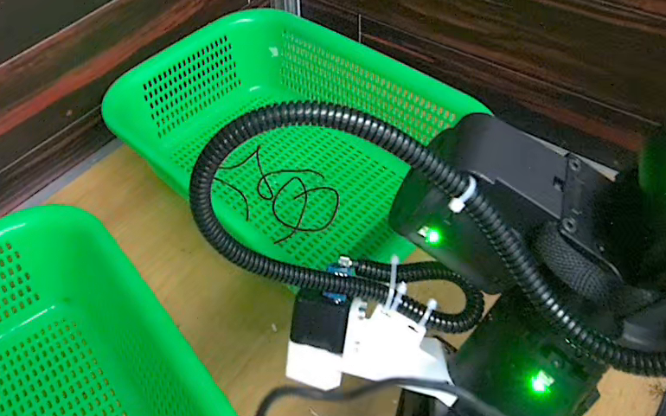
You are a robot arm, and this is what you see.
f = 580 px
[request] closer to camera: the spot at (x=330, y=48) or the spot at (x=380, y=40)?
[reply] Going with the spot at (x=330, y=48).
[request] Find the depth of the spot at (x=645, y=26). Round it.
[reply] 59 cm, roughly.
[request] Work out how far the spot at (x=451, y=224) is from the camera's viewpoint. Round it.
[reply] 26 cm.
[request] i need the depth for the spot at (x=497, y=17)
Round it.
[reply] I'd estimate 67 cm.
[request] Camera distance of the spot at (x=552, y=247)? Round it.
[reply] 25 cm, roughly.
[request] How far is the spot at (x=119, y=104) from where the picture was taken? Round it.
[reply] 59 cm, roughly.
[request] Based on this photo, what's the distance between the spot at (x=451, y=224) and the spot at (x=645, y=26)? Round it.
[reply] Roughly 45 cm.
